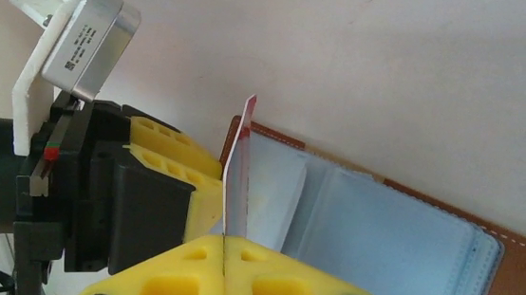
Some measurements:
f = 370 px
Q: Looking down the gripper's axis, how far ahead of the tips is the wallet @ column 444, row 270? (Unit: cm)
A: 2.3
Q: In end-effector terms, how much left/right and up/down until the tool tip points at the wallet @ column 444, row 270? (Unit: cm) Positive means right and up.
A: [7.6, -3.2]
